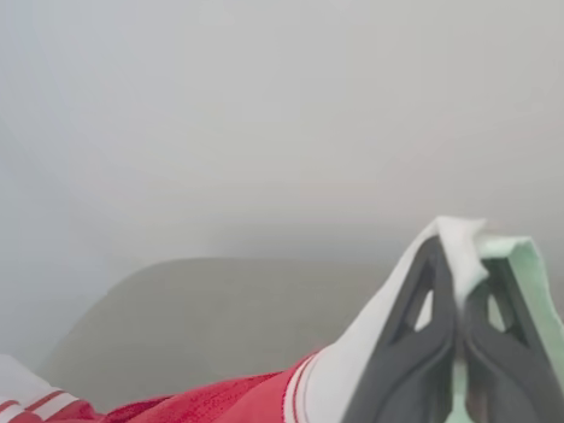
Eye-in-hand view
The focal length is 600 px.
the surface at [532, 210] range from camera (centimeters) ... 56
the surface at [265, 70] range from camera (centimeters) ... 61
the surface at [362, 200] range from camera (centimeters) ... 68
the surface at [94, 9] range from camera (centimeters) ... 67
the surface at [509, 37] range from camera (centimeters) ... 44
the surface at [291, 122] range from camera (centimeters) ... 64
